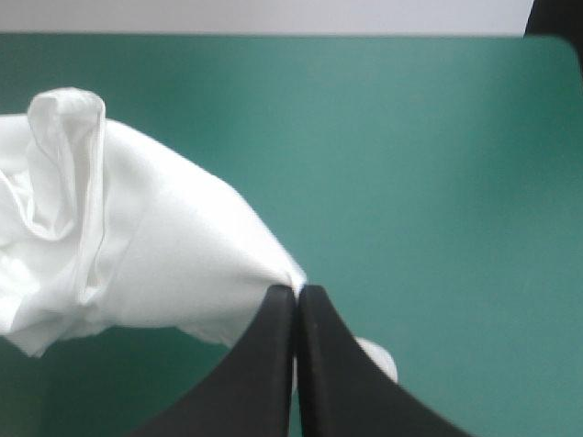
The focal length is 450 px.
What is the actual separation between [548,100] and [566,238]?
175mm

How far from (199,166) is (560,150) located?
41.1 centimetres

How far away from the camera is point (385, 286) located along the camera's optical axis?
0.463m

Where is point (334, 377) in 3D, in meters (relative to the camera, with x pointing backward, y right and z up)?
(-0.078, 0.007, -0.027)

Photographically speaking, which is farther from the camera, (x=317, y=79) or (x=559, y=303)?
(x=317, y=79)

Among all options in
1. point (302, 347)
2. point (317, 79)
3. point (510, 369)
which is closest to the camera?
point (302, 347)

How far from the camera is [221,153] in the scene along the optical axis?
534mm

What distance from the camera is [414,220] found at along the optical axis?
49.0 centimetres

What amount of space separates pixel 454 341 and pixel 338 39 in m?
0.397

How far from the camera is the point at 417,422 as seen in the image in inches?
2.52

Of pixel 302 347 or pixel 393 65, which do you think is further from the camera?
pixel 393 65

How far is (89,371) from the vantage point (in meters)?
0.444

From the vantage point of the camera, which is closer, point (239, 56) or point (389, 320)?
point (389, 320)

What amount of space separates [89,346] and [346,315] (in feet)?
0.832

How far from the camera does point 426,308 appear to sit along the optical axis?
0.453 meters

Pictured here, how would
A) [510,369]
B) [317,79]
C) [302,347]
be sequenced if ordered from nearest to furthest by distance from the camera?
1. [302,347]
2. [510,369]
3. [317,79]

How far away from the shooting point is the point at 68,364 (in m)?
0.447

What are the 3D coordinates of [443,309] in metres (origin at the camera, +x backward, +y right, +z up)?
(-0.452, 0.149, -0.089)

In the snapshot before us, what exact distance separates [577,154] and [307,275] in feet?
1.089

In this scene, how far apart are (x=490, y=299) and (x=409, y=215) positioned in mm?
114

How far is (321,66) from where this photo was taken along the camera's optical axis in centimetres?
57.7

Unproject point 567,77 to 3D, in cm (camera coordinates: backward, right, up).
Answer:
(-55.1, 33.7, 17.2)

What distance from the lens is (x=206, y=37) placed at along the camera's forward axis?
1.995ft
